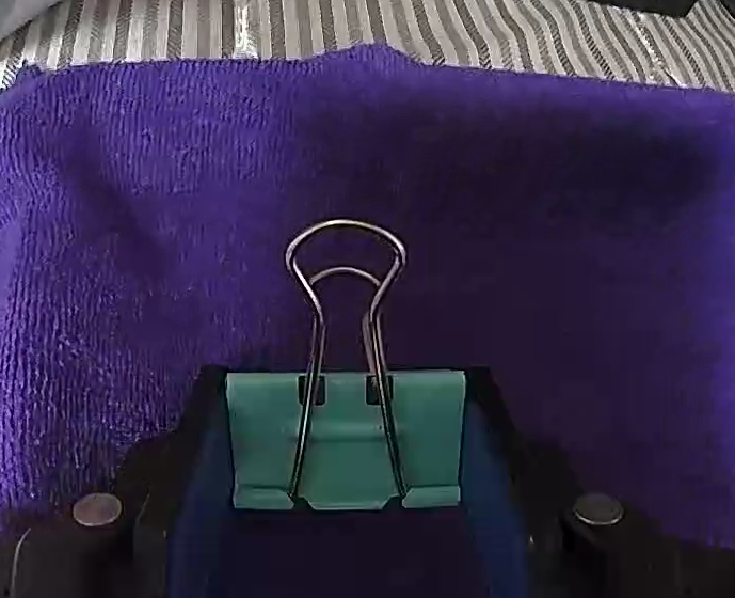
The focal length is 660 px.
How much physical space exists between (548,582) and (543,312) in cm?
9.2

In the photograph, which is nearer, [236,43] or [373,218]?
[373,218]

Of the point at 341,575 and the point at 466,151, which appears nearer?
the point at 341,575

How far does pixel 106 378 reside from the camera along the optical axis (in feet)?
0.349

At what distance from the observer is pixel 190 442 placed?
0.299 ft

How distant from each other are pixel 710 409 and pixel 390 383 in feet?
0.311

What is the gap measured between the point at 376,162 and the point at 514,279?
0.148 ft

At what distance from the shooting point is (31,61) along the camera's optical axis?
0.526 ft

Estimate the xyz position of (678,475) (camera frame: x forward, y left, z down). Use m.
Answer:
(0.142, -0.075, 0.044)

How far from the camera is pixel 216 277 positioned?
0.429 feet

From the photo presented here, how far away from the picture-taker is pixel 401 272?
148mm

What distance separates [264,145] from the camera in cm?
12.9

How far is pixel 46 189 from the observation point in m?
0.106

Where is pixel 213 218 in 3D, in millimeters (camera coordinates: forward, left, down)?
(129, 31, -16)

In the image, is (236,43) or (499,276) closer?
(499,276)

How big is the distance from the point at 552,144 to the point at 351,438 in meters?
0.084

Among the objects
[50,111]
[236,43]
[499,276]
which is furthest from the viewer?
[236,43]

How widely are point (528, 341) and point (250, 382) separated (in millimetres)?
70

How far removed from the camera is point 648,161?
15.7 centimetres

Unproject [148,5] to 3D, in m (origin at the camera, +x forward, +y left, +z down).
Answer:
(0.177, 0.067, -0.088)

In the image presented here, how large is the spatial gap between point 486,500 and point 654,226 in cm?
10.8

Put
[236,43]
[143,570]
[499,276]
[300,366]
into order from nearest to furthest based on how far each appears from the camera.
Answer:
1. [143,570]
2. [300,366]
3. [499,276]
4. [236,43]

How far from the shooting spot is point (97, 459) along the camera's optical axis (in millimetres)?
101
